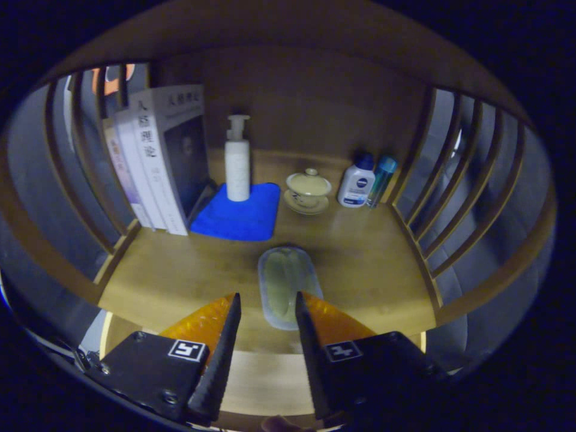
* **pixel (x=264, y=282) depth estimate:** 23 cm
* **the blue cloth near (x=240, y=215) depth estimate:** 32 cm
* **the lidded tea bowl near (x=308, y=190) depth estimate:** 33 cm
